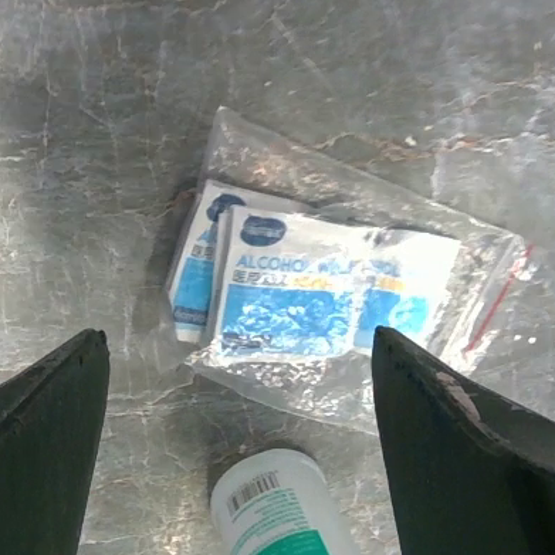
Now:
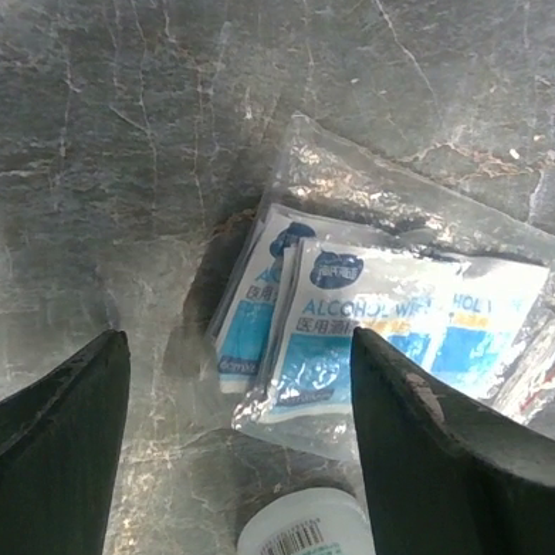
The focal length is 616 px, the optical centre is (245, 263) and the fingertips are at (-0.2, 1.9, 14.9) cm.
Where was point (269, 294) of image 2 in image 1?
[210, 253]
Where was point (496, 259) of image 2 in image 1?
[407, 231]
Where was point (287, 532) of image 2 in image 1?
[249, 482]
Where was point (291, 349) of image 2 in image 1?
[230, 298]
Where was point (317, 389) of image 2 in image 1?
[256, 334]
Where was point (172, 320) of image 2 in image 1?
[137, 282]
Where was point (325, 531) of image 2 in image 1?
[281, 479]
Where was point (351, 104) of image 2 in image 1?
[267, 102]
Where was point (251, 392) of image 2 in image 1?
[203, 341]
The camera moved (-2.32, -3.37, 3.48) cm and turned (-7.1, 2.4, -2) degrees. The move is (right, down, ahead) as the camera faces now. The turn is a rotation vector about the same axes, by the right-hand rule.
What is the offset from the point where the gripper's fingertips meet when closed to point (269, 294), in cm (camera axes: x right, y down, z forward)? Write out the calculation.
Match in image 1: (210, 253)
Lens distortion: small
Without the rotation = (210, 253) rotated by (7.1, -2.4, 2) degrees = (185, 174)
Shift in y = 174 − 294 = -120 px
Pixels from centre = 174 − 263 = -89 px
Depth = (focal length × move down − pixels from centre × move ahead) / shift = (616 × (-3.37) − (-89) × 3.48) / (-120) = (-2075.92 − (-309.72)) / (-120) = -1766.2 / (-120) = 14.7 cm
Right of the camera = (x − centre x) × depth / focal length = (269 − 245) × 14.7 / 616 = 0.6 cm
Down from the camera = (y − centre y) × depth / focal length = (294 − 263) × 14.7 / 616 = 0.7 cm
From the fingertips = (right, down, depth) − fingertips = (0.6, 0.7, 14.7) − (-0.2, 1.9, 14.9) = (0.8, -1.2, -0.2) cm
Between the fingers? maybe
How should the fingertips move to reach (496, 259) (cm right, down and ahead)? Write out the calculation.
Match in image 1: (407, 231)
Lens distortion: small
Without the rotation = (407, 231) rotated by (7.1, -2.4, 2) degrees = (384, 160)
Shift in x = 384 − 496 = -112 px
Pixels from centre = 384 − 245 = 139 px
Depth = (focal length × move right − pixels from centre × move ahead) / shift = (616 × (-2.32) − 139 × 3.48) / (-112) = (-1429.12 − 483.72) / (-112) = -1912.84 / (-112) = 17.1 cm
Right of the camera = (x − centre x) × depth / focal length = (496 − 245) × 17.1 / 616 = 7.0 cm
Down from the camera = (y − centre y) × depth / focal length = (259 − 263) × 17.1 / 616 = -0.1 cm
From the fingertips = (right, down, depth) − fingertips = (7.0, -0.1, 17.1) − (-0.2, 1.9, 14.9) = (7.2, -2.0, 2.2) cm
Between the fingers? no
